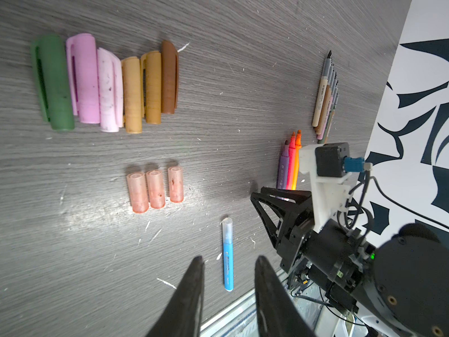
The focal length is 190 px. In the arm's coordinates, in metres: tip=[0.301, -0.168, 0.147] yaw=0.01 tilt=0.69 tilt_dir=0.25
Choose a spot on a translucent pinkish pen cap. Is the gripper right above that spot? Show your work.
Translucent pinkish pen cap: pixel (134, 178)
Where the gripper would land: (148, 185)
Gap right in the image ≈ -0.012 m
Gap up in the image ≈ 0.010 m
Image right, in the arm's axes = (cos(yaw), sin(yaw)) = (cos(0.01), sin(0.01)) = (1.000, 0.010)
Image up, in the arm's axes = (-sin(yaw), cos(yaw)) = (-0.010, 1.000)
Move = gap right × image right + gap up × image up = -0.012 × (1.000, 0.010) + 0.010 × (-0.010, 1.000) = (-0.012, 0.010) m
Goal = tip + move = (0.301, -0.168) + (-0.012, 0.010) = (0.289, -0.158) m
Length of the move = √((-0.012)² + 0.010²) = 0.016 m
Lined up (within 0.02 m)? 0.016 < 0.02, so yes
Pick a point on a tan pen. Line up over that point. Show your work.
Tan pen: pixel (151, 60)
Where the gripper would land: (148, 185)
Gap right in the image ≈ 0.014 m
Gap up in the image ≈ 0.105 m
Image right, in the arm's axes = (cos(yaw), sin(yaw)) = (cos(0.01), sin(0.01)) = (1.000, 0.010)
Image up, in the arm's axes = (-sin(yaw), cos(yaw)) = (-0.010, 1.000)
Move = gap right × image right + gap up × image up = 0.014 × (1.000, 0.010) + 0.105 × (-0.010, 1.000) = (0.013, 0.105) m
Goal = tip + move = (0.301, -0.168) + (0.013, 0.105) = (0.314, -0.063) m
Length of the move = √(0.013² + 0.105²) = 0.106 m
Lined up before moving (within 0.02 m)? 0.106 ≥ 0.02, so no
